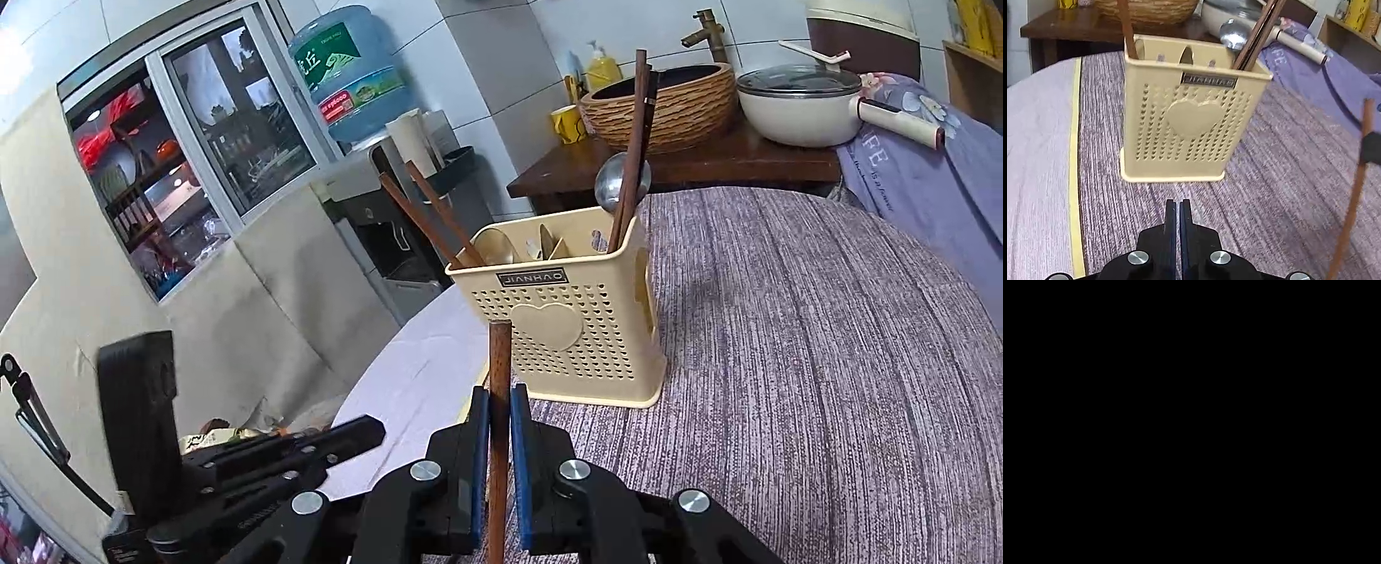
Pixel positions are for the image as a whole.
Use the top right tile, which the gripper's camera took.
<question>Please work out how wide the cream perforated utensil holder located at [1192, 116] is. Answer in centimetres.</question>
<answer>13.2 cm</answer>
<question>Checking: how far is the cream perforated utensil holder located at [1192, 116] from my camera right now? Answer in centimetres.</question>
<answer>25.1 cm</answer>
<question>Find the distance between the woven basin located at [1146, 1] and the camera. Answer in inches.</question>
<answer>27.2 in</answer>
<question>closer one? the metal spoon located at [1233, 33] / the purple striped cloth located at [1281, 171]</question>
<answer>the metal spoon</answer>
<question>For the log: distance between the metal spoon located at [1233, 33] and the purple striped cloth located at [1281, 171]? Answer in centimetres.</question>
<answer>21.6 cm</answer>
